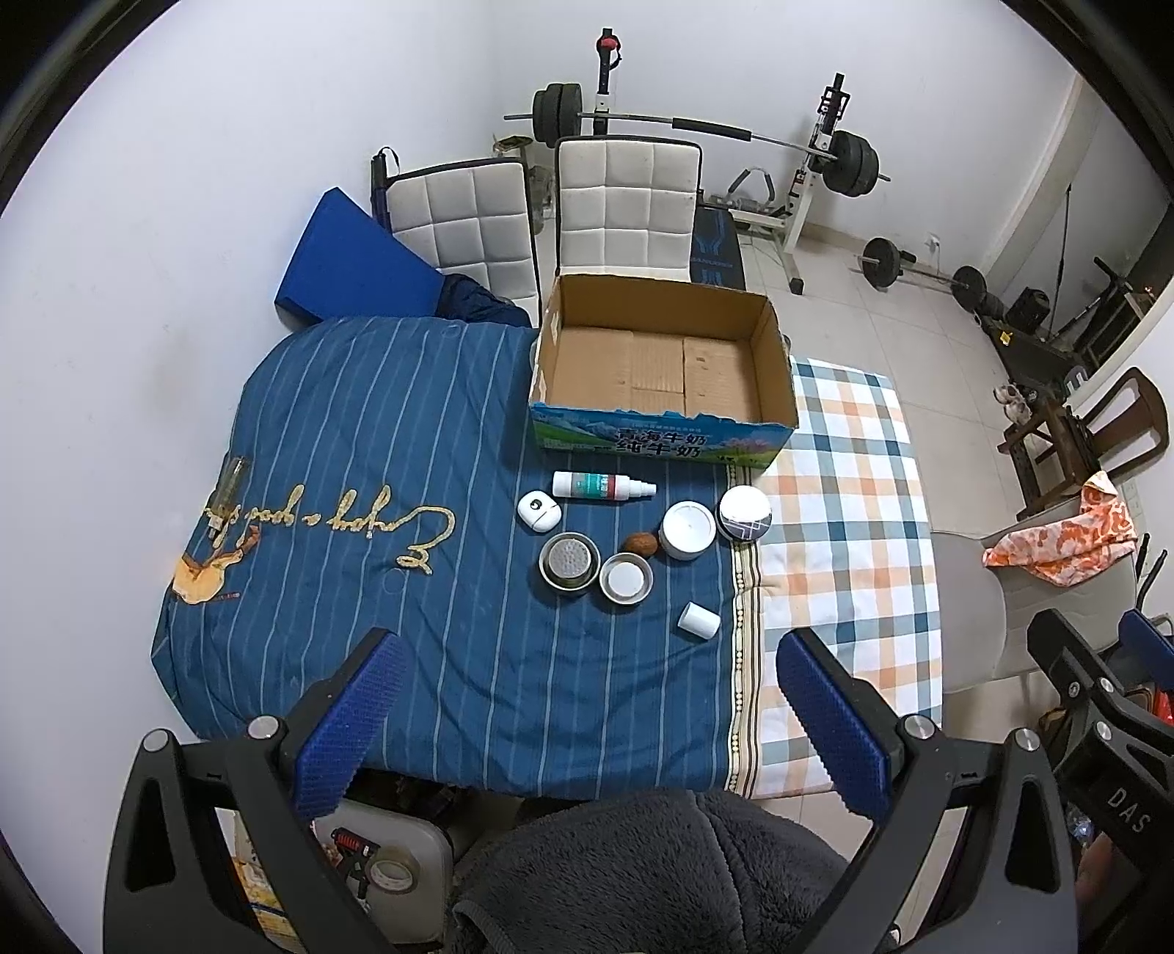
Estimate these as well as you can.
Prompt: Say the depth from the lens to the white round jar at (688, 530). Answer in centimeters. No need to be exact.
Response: 54 cm.

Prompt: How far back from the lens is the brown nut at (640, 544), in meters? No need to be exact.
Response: 0.55 m.

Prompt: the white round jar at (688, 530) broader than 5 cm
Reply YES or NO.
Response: YES.

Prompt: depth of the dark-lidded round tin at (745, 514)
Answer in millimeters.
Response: 557 mm.

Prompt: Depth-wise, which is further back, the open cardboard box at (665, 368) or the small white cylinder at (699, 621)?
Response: The open cardboard box.

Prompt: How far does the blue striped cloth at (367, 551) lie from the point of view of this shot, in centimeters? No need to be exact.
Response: 55 cm.

